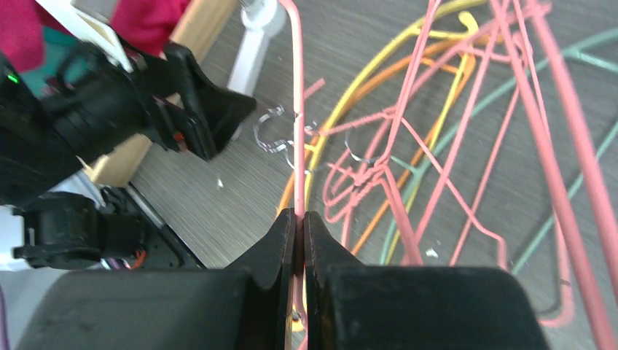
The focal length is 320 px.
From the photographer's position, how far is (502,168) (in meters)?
0.296

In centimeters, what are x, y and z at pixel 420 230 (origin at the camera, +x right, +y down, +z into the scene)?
(11.6, 5.2, 31.7)

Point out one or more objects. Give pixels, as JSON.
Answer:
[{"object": "thin pink wire hanger", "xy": [295, 87]}]

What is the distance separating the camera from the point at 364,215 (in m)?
0.343

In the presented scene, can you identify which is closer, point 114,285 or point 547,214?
point 114,285

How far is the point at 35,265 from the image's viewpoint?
338mm

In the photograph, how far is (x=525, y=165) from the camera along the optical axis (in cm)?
28.9

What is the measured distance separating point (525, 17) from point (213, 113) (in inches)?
12.36

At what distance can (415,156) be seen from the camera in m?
0.328

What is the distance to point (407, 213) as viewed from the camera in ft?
1.066

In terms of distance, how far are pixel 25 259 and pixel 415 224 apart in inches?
16.06

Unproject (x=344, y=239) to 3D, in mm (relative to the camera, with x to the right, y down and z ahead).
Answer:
(43, 67, 347)

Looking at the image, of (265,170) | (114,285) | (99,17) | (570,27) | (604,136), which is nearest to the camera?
(114,285)

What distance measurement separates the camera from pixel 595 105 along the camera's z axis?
0.900ft

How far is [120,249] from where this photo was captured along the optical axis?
419mm

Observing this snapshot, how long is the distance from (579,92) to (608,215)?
0.363 ft

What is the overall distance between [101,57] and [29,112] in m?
0.071

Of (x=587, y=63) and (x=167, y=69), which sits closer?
(x=167, y=69)
